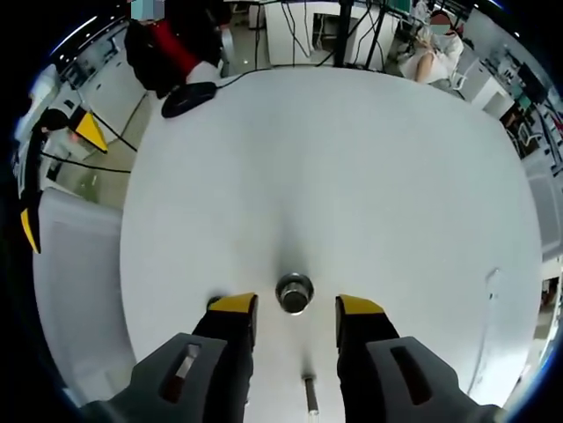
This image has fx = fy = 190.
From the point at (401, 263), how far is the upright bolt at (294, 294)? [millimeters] It's about 141 millimetres.
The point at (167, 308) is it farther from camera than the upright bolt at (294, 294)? yes
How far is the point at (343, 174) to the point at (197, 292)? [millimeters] The distance is about 215 millimetres.
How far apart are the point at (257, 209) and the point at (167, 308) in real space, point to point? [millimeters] Somewhere around 165 millimetres.
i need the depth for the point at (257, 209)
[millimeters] Close to 200 millimetres.
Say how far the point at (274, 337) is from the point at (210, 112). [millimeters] Around 323 millimetres, point to point.
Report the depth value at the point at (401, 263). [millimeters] Looks like 179 millimetres.
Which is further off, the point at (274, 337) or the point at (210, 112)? Farther: the point at (210, 112)
